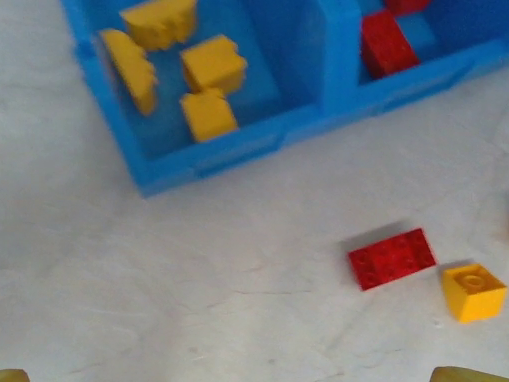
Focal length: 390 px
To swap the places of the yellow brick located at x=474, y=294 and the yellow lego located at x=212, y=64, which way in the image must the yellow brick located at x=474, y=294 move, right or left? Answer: Left
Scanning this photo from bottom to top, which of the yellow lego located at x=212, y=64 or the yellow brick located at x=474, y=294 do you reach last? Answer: The yellow lego
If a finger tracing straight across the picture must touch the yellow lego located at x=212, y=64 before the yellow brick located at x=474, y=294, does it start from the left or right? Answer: Left
